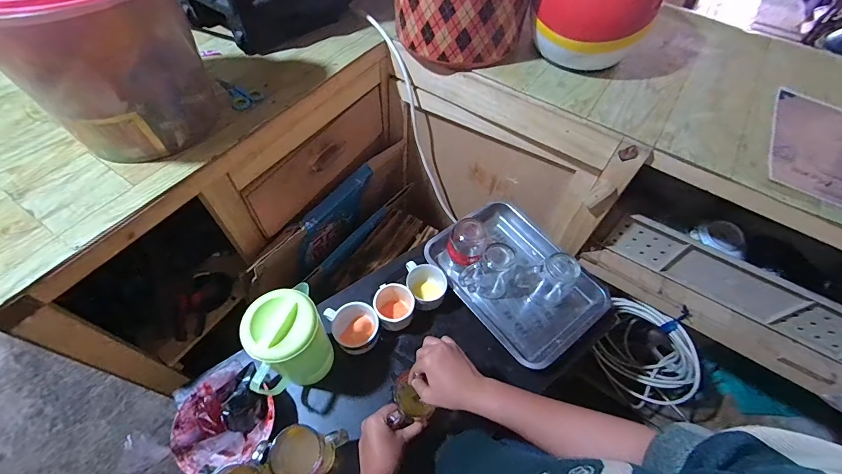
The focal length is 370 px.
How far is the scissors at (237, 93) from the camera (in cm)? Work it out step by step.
Opposite edges: (217, 82), (264, 97)
Actual size across the view ≈ 9.2 cm
Size in pixels = √((264 − 217)² + (97 − 82)²) = 49 px
Distance = focal length × actual size ÷ size in pixels = 370 × 9.2 ÷ 49 = 69.5 cm
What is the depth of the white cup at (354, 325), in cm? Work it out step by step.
Opposite edges: (323, 315), (377, 315)
Actual size across the view ≈ 10.5 cm
Size in pixels = 377 − 323 = 54 px
Distance = focal length × actual size ÷ size in pixels = 370 × 10.5 ÷ 54 = 71.9 cm
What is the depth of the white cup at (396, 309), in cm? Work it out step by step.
Opposite edges: (393, 282), (393, 331)
Actual size across the view ≈ 9.8 cm
Size in pixels = 331 − 282 = 49 px
Distance = focal length × actual size ÷ size in pixels = 370 × 9.8 ÷ 49 = 74.0 cm
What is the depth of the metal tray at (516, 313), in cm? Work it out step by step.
Opposite edges: (449, 226), (565, 351)
Actual size across the view ≈ 37.4 cm
Size in pixels = √((565 − 449)² + (351 − 226)²) = 171 px
Distance = focal length × actual size ÷ size in pixels = 370 × 37.4 ÷ 171 = 80.9 cm
